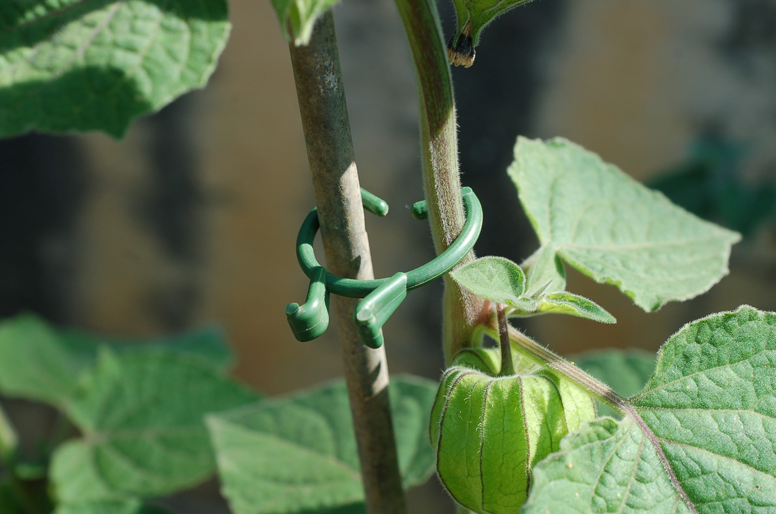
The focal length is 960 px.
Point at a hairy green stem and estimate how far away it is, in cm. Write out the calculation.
Position in the image: (562, 368)
Opposite edges: (489, 322), (631, 409)
Apparent size = √((631 - 489)² + (409 - 322)²) = 167 px
True size ≈ 3.7 cm
Depth = focal length × true size / apparent size = 960 × 3.7 / 167 = 21.3 cm
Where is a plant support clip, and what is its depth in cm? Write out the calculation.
Position in the image: (376, 288)
Opposite edges: (287, 316), (481, 222)
Apparent size = √((481 - 287)² + (316 - 222)²) = 216 px
True size ≈ 4.4 cm
Depth = focal length × true size / apparent size = 960 × 4.4 / 216 = 19.6 cm
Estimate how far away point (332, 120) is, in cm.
20.0
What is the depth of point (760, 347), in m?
0.212
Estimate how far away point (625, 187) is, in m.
0.298
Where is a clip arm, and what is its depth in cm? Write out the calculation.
Position in the image: (379, 309)
Opposite edges: (361, 339), (400, 273)
Apparent size = √((400 - 361)² + (339 - 273)²) = 77 px
True size ≈ 1.5 cm
Depth = focal length × true size / apparent size = 960 × 1.5 / 77 = 18.7 cm
